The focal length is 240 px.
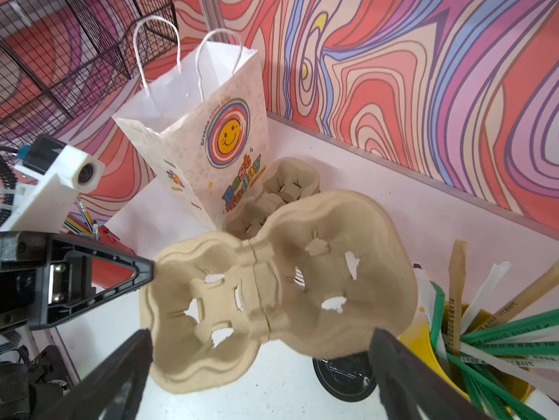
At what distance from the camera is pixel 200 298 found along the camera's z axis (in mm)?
226

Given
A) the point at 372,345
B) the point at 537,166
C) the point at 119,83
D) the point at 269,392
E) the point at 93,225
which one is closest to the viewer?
the point at 372,345

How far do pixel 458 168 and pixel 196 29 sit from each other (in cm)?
69.9

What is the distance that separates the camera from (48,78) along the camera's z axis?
0.40m

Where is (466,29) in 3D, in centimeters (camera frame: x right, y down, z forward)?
(27.9, -25.3, 37.6)

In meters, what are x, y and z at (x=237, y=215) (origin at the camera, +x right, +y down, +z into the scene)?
(-0.083, 0.010, 0.441)

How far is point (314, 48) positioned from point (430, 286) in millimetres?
503

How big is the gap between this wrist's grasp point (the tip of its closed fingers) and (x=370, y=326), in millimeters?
106

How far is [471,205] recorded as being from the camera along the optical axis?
1.664ft

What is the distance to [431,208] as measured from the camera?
1.681ft

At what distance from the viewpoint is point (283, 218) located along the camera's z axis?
0.637 ft

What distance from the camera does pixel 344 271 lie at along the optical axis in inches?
8.30

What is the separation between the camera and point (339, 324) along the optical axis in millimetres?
175

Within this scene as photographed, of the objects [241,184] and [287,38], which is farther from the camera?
[287,38]

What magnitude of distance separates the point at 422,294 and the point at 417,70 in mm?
381

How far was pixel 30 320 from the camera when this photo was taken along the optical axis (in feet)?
0.53

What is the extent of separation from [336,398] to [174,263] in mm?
296

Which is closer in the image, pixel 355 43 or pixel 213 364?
pixel 213 364

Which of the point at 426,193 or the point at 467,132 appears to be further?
the point at 426,193

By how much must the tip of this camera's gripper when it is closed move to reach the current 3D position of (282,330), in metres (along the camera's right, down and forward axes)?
(0.009, 0.031, 0.076)

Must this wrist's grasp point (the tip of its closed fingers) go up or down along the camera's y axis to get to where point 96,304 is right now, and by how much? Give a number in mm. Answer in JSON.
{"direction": "down", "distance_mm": 23}

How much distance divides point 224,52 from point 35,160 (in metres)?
0.33

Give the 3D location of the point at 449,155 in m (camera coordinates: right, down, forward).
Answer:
(0.346, -0.104, 0.514)

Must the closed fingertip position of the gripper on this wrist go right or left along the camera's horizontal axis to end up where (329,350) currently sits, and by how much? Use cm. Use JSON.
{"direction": "right", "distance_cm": 4.1}

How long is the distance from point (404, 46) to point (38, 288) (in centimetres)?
58.7

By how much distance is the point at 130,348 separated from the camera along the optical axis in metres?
0.08

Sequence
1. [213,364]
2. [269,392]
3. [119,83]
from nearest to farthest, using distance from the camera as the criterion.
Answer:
[213,364] < [269,392] < [119,83]
